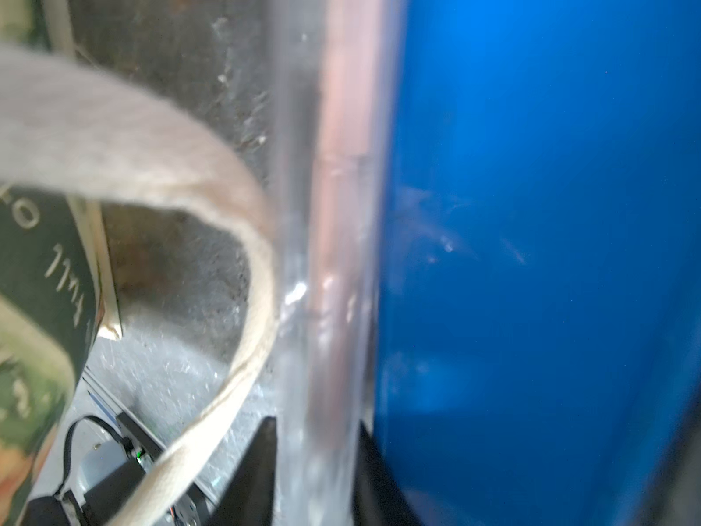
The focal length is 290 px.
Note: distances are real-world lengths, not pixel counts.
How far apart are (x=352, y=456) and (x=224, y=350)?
100 millimetres

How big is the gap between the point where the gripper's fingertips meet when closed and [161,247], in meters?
0.135

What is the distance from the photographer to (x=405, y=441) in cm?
9.8

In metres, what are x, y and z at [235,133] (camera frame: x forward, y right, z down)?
(0.101, -0.042, -0.043)

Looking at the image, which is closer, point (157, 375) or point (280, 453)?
point (280, 453)

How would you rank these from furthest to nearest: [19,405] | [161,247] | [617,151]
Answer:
[161,247] → [19,405] → [617,151]

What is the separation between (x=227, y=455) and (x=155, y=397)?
11.1cm

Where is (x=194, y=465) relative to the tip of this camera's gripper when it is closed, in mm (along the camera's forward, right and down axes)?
(14, -51, 23)

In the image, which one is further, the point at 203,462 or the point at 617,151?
the point at 203,462

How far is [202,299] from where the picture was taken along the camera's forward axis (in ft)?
0.501

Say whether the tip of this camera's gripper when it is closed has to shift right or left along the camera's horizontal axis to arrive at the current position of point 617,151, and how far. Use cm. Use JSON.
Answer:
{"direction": "right", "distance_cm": 5.8}

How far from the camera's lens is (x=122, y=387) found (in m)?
0.320

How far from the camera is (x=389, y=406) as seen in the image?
0.097 metres

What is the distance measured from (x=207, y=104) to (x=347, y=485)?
13.3 centimetres

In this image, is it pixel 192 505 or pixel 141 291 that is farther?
pixel 192 505

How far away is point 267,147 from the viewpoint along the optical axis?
0.096 meters

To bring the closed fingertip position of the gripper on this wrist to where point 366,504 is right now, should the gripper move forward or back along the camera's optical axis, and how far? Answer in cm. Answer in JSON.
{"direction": "back", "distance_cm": 2.8}

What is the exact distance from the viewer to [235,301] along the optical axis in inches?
5.32

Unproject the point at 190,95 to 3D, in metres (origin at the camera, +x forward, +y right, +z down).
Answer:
(0.108, -0.062, -0.061)

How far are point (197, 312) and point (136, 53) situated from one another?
0.389 feet

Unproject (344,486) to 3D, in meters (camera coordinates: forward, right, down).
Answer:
(0.096, -0.003, 0.068)

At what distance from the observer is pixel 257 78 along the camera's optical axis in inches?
3.55

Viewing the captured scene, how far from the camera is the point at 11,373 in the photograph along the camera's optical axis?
87 mm

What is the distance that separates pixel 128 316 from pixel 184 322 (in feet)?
0.344

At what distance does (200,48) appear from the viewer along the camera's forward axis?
3.88 inches

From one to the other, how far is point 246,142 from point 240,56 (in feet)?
0.079

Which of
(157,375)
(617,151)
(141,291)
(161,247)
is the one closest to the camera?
(617,151)
